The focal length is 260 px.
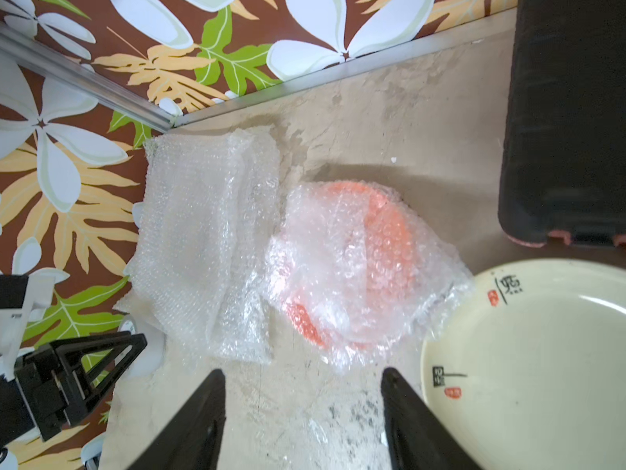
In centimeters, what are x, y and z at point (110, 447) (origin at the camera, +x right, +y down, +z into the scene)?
(-41.1, 39.9, 51.2)

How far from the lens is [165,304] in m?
0.441

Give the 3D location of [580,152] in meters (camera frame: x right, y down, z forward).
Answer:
(0.137, -0.040, 0.143)

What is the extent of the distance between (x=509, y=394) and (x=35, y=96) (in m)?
0.752

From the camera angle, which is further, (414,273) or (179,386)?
(179,386)

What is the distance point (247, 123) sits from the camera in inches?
16.19

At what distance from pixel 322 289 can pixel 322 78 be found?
265mm

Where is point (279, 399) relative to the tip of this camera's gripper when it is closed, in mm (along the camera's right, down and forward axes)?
(-34, 123, 201)

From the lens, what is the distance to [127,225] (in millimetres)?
581

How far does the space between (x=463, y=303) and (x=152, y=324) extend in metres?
0.469

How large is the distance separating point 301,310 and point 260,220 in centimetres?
11.5

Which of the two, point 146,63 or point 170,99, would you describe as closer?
point 146,63

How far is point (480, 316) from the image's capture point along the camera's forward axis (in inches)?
7.60

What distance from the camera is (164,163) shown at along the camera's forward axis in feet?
1.673

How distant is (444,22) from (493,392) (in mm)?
310

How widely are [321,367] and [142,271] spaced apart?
1.404 feet

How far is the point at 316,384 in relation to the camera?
0.896ft

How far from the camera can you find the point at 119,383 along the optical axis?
52.7 cm

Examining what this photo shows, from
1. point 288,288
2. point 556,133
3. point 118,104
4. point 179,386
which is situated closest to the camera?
point 556,133

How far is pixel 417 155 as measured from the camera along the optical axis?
252 mm

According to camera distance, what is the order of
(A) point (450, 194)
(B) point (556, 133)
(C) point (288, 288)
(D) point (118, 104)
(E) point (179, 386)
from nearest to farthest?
(B) point (556, 133)
(A) point (450, 194)
(C) point (288, 288)
(E) point (179, 386)
(D) point (118, 104)

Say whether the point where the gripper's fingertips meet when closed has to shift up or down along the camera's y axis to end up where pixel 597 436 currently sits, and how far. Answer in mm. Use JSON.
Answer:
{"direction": "down", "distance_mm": 57}

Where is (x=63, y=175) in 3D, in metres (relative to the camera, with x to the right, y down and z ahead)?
(-0.482, -0.107, 0.483)

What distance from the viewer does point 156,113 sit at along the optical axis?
1.896 feet

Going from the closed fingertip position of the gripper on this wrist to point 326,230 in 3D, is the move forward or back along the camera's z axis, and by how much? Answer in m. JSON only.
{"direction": "forward", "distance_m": 0.148}

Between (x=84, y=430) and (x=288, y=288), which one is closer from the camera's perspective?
(x=288, y=288)

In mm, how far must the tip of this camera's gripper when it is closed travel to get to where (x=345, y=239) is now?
148
